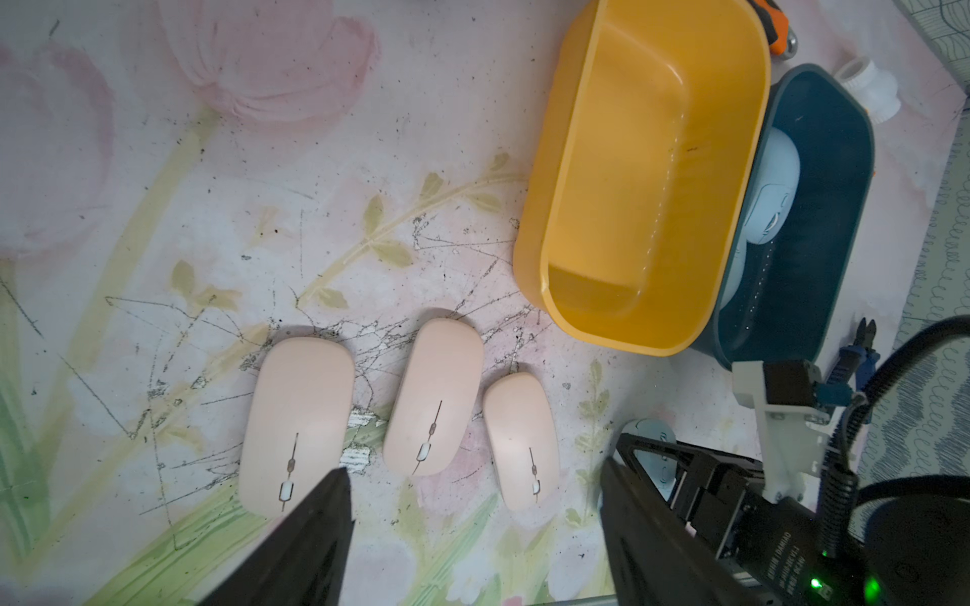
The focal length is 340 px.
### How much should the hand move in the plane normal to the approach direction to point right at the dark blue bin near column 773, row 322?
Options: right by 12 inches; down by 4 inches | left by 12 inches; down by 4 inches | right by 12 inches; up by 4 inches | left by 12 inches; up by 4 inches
right by 12 inches; down by 4 inches

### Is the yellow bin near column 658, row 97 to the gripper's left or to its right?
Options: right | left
right

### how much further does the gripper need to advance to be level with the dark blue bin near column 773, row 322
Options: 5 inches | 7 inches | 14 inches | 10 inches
10 inches

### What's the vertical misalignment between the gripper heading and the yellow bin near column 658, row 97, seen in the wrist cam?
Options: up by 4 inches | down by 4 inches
up by 4 inches

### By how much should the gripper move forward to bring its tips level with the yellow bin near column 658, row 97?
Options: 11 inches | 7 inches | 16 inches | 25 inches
11 inches

